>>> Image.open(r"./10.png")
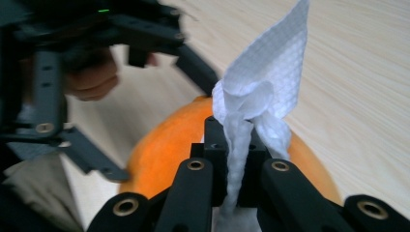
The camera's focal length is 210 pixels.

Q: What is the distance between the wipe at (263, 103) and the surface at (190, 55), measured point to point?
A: About 2.9 inches.
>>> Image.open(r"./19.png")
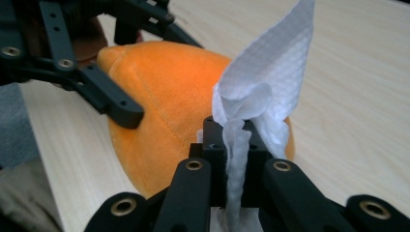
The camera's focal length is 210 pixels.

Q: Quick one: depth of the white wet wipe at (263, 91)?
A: About 3.8 inches.
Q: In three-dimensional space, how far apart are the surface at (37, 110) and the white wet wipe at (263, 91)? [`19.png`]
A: About 10.7 inches.
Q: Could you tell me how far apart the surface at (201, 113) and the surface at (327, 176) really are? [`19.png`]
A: About 5.7 inches.
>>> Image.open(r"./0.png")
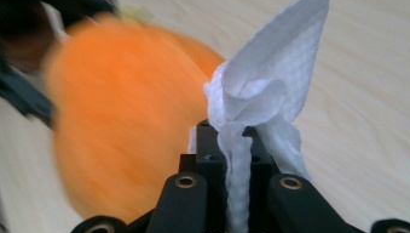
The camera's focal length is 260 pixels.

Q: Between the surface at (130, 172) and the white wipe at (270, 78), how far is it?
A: About 2.5 inches.
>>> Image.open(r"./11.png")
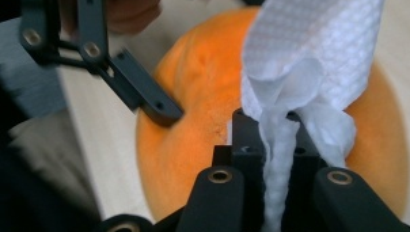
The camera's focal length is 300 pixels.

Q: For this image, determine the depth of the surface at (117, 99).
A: About 9.5 inches.
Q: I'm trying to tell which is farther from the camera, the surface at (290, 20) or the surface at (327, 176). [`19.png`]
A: The surface at (327, 176).
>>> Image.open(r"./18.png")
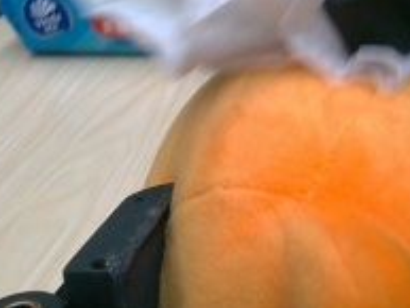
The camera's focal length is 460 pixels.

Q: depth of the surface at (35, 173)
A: About 10.3 inches.
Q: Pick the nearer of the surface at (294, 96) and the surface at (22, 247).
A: The surface at (294, 96).
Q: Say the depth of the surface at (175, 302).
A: About 3.1 inches.
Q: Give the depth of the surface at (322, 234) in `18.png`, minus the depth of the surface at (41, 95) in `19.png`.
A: -7.7 inches.
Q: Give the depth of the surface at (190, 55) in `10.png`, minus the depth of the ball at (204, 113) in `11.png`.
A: 1.6 inches.
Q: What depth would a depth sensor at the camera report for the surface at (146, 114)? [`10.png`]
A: About 9.8 inches.
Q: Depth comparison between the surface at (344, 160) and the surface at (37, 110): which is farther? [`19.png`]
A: The surface at (37, 110).
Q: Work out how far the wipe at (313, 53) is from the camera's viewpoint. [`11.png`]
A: About 3.6 inches.
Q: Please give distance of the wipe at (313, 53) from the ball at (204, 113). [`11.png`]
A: About 1.7 inches.
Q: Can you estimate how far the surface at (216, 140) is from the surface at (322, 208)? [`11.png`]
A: About 1.8 inches.
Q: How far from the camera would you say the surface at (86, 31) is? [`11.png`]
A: About 5.1 inches.
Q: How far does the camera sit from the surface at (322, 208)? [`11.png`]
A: About 2.5 inches.
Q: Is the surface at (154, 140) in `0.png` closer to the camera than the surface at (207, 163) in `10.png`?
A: No.
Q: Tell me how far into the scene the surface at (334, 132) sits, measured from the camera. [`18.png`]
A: About 3.0 inches.
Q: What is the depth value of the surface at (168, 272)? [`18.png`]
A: About 3.2 inches.
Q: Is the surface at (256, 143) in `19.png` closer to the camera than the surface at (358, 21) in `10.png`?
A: Yes.
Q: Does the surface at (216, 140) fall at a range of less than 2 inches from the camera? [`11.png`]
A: No.
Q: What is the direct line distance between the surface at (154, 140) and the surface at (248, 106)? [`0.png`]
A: About 1.6 inches.
